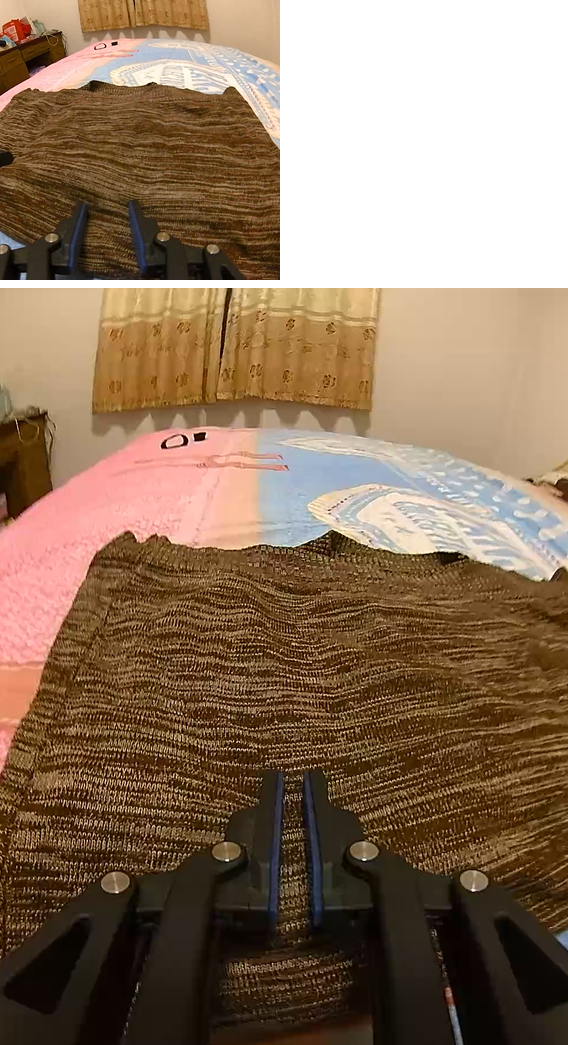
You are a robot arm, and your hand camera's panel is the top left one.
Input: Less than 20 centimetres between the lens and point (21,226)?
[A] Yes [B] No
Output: [A] Yes
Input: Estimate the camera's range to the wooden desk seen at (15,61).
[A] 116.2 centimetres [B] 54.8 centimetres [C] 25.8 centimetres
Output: [A] 116.2 centimetres
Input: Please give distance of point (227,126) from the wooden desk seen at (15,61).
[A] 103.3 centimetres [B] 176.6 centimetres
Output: [B] 176.6 centimetres
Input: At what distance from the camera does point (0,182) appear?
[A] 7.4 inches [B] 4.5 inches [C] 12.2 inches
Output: [B] 4.5 inches
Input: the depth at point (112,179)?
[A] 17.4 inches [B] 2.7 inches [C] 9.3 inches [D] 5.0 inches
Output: [D] 5.0 inches
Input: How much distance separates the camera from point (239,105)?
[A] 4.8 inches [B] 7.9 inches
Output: [B] 7.9 inches
